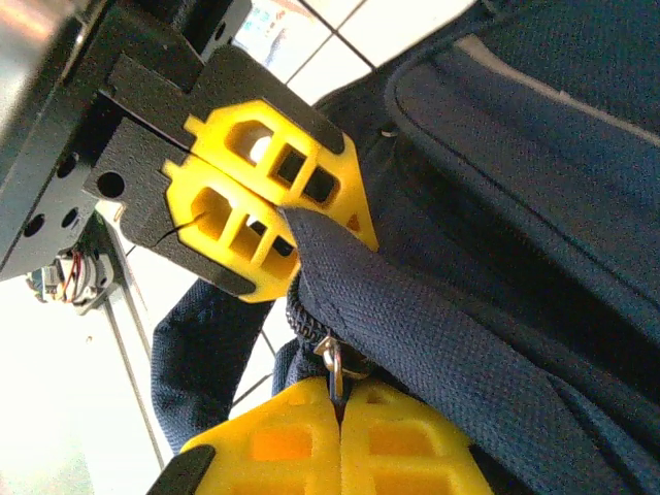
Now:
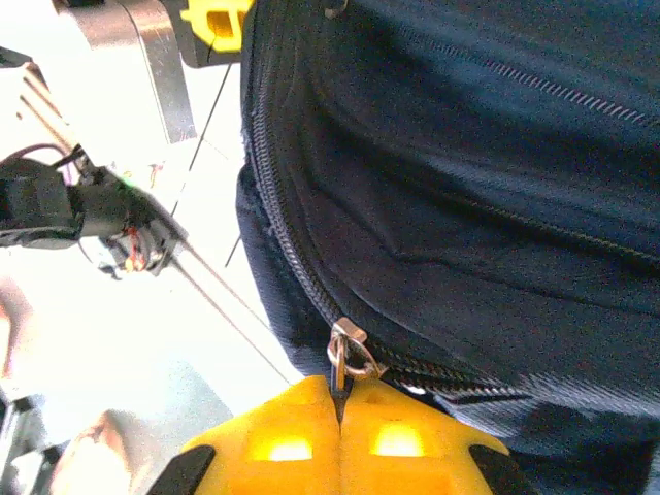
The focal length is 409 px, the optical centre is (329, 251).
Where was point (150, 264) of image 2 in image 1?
[80, 299]
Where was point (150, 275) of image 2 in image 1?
[74, 311]
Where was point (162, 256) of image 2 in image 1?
[96, 296]
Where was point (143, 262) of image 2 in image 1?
[74, 294]
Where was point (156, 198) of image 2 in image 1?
[116, 232]
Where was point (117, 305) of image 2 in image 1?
[29, 328]
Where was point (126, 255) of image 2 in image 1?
[61, 279]
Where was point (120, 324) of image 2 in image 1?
[23, 350]
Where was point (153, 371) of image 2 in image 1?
[33, 420]
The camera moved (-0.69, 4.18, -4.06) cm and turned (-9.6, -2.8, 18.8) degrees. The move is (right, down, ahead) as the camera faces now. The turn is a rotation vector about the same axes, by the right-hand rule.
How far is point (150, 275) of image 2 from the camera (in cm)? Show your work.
In image 1: (74, 311)
Lens distortion: small
With the camera's turn undone = (74, 311) rotated by (9.6, 2.8, -18.8) degrees = (127, 314)
Shift in y = 314 - 275 = 39 px
Pixels from centre = 314 - 251 = 63 px
Depth = (focal length * move down - pixels from centre * move ahead) / shift = (409 * 4.18 - 63 * (-4.06)) / 39 = (1709.62 - (-255.78)) / 39 = 1965.4 / 39 = 50.4 cm
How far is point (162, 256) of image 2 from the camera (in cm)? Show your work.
In image 1: (96, 296)
Lens distortion: small
With the camera's turn undone = (96, 296) rotated by (9.6, 2.8, -18.8) degrees = (140, 295)
Shift in y = 295 - 256 = 39 px
Pixels from centre = 295 - 251 = 44 px
Depth = (focal length * move down - pixels from centre * move ahead) / shift = (409 * 4.18 - 44 * (-4.06)) / 39 = (1709.62 - (-178.64)) / 39 = 1888.26 / 39 = 48.4 cm
